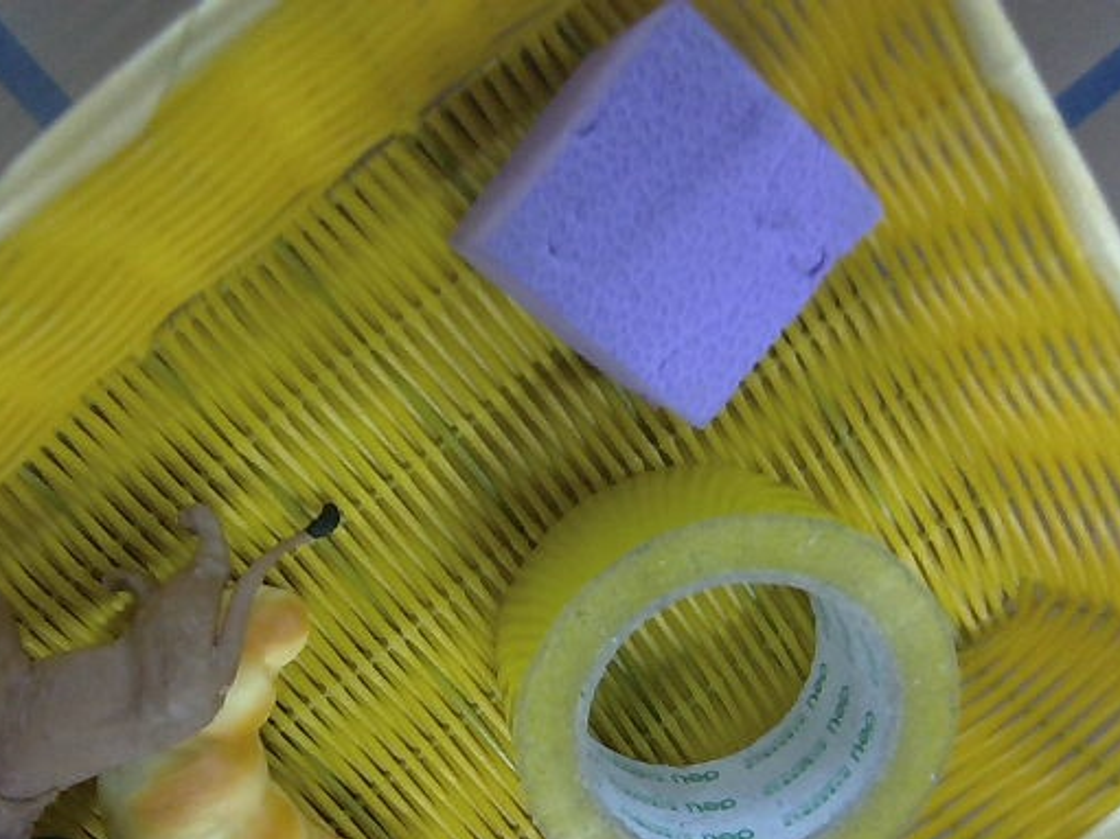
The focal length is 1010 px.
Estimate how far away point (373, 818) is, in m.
0.302
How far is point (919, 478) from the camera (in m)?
0.281
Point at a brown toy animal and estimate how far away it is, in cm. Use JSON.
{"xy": [40, 723], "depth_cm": 22.4}
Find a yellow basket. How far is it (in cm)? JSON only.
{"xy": [106, 331], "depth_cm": 23.3}
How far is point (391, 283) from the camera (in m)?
0.255
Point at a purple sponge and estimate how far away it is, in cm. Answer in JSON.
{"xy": [673, 211], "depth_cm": 19.1}
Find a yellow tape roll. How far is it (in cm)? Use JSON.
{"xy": [715, 515], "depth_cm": 22.7}
